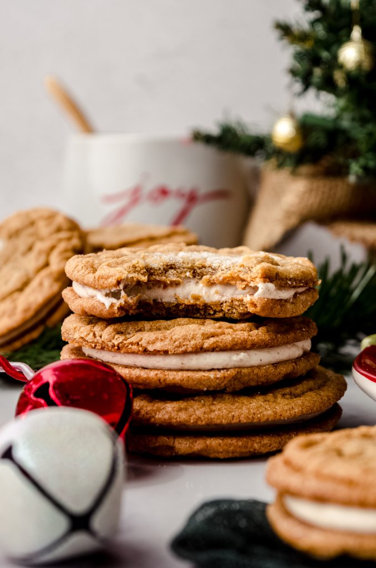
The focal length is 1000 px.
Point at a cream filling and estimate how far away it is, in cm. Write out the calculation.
Location: (186, 291)
Endpoints: (75, 291), (305, 288)
Size in pixels = sqrt((305 - 75)**2 + (291 - 288)**2) = 230 px
Actual size ~ 6.9 cm
Distance = focal length * actual size / size in pixels = 1000 * 6.9 / 230 = 30.0 cm
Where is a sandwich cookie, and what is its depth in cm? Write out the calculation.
Location: (195, 350)
Endpoints: (66, 346), (318, 357)
Size in pixels = sqrt((318 - 66)**2 + (357 - 346)**2) = 252 px
Actual size ~ 7.3 cm
Distance = focal length * actual size / size in pixels = 1000 * 7.3 / 252 = 29.0 cm
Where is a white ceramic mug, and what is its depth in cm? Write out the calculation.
Location: (157, 185)
Endpoints: (66, 168), (247, 200)
Size in pixels = sqrt((247 - 66)**2 + (200 - 168)**2) = 184 px
Actual size ~ 10.8 cm
Distance = focal length * actual size / size in pixels = 1000 * 10.8 / 184 = 58.7 cm
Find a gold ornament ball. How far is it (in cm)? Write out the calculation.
Location: (287, 134)
Endpoints: (282, 116), (292, 151)
Size in pixels = sqrt((292 - 282)**2 + (151 - 116)**2) = 36 px
Actual size ~ 1.9 cm
Distance = focal length * actual size / size in pixels = 1000 * 1.9 / 36 = 52.8 cm
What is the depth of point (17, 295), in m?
0.380
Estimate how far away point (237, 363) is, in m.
0.289
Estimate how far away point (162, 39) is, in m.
0.720
